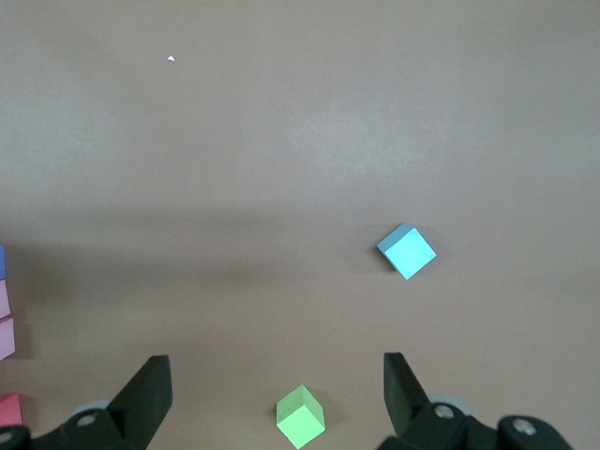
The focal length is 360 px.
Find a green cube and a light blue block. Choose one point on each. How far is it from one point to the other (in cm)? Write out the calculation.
Green cube: pixel (301, 419), depth ~ 59.9 cm
Light blue block: pixel (405, 247), depth ~ 55.9 cm
Difference in the image plane ~ 32.9 cm
Depth difference = 59.9 - 55.9 = 4.0 cm
Total distance = sqrt(difference in the image plane**2 + depth difference**2) = sqrt(32.9**2 + 4.0**2) = 33.1 cm
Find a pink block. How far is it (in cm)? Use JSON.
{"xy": [5, 294], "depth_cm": 61.4}
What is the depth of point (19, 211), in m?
0.60
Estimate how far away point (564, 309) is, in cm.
64.1
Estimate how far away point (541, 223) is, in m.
0.62
